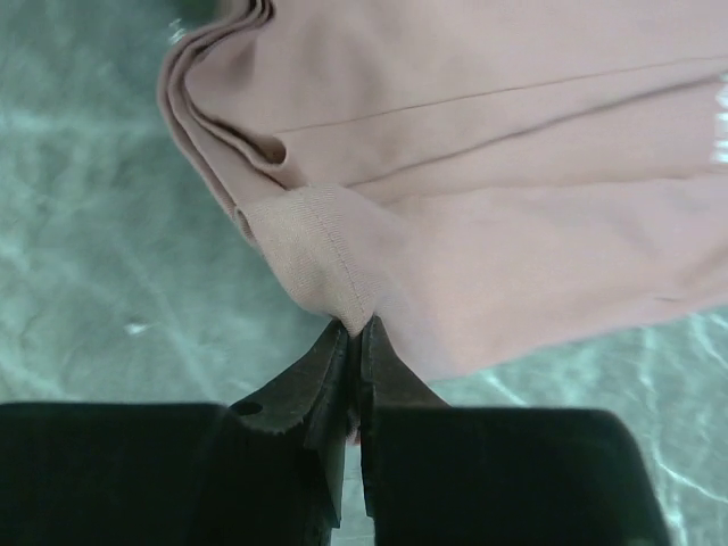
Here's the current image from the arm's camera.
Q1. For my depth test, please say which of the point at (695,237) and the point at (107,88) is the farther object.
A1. The point at (695,237)

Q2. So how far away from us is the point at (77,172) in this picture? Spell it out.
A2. One hundred eighty-four millimetres

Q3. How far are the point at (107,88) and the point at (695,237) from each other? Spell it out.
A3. Two hundred ninety-seven millimetres

